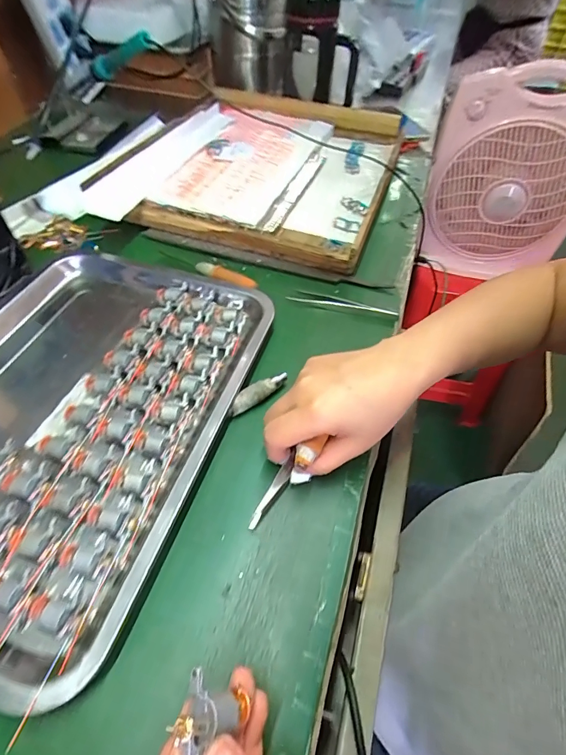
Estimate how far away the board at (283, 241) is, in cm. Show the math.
Opposite edges: (127, 214), (355, 271)
Real size ~ 33.9 cm
Apparent size = sqrt((355 - 127)**2 + (271 - 214)**2) = 235 px
Focal length ~ 390 px
Distance from the camera = focal length * real size / apparent size = 390 * 33.9 / 235 = 56.3 cm
